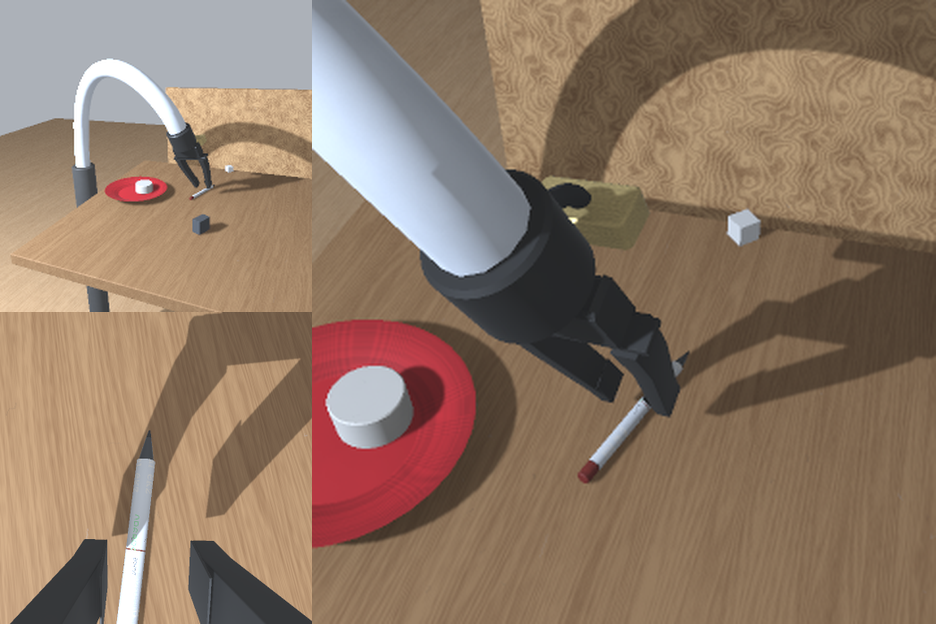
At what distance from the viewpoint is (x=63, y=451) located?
156 mm

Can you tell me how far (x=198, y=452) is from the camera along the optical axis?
7.02 inches

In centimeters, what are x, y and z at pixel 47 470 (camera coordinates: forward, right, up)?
(15.2, -5.8, -0.1)

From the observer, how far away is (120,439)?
0.547ft

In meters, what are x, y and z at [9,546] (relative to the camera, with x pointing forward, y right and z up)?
(0.139, -0.072, -0.039)

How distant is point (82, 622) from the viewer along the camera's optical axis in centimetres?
9.0

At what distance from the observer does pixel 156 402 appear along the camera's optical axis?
0.585 ft

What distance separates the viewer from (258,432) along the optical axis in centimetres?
19.2

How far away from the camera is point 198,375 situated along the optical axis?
19.1cm

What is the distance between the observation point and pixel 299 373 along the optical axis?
21.2 cm

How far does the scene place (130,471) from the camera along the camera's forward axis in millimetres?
164

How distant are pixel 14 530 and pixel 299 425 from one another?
0.596 ft

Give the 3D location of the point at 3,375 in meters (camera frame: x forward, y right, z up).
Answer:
(0.157, -0.085, 0.052)
